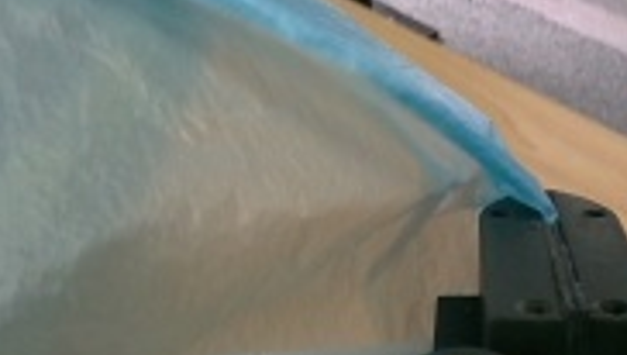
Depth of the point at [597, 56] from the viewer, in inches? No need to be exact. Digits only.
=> 65
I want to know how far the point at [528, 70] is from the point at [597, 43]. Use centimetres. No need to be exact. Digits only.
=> 21
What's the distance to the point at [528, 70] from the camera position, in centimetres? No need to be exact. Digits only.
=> 163
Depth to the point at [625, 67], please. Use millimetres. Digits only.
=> 1605
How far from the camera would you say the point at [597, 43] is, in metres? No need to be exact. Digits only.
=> 1.69
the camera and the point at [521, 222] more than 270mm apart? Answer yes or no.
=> no
